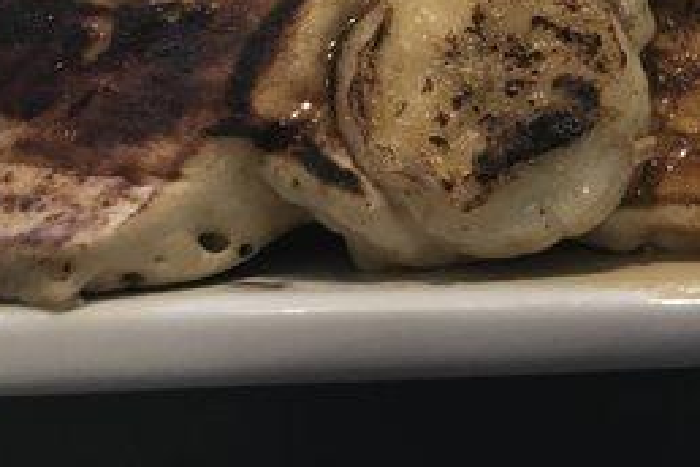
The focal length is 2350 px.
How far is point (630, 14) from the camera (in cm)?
27.6
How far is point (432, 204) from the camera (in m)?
0.260
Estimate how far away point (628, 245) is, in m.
0.270
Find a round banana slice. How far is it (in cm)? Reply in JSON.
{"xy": [495, 101], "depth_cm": 26.2}
